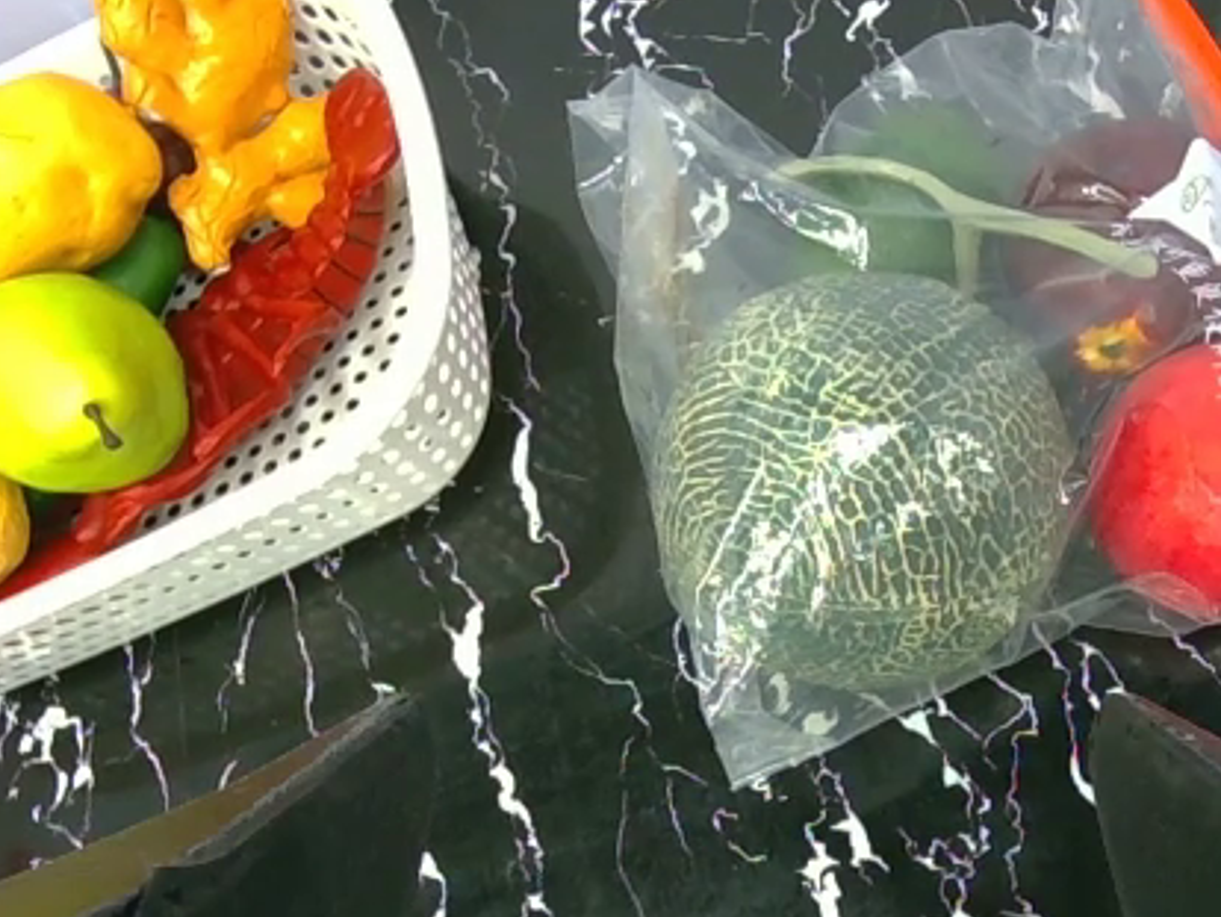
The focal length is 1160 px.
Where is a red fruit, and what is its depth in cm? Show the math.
Pixel: (1184, 490)
Edge pixels: (1166, 359), (1208, 621)
Apparent size = √((1208 − 1166)² + (621 − 359)²) = 265 px
Real size ≈ 7.3 cm
Depth = focal length × real size ÷ apparent size = 1160 × 7.3 ÷ 265 = 32.0 cm
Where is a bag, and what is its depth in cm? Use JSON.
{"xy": [992, 372], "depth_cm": 29.7}
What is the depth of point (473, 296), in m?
0.437
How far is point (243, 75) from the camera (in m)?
0.432
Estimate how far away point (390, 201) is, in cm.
46.0
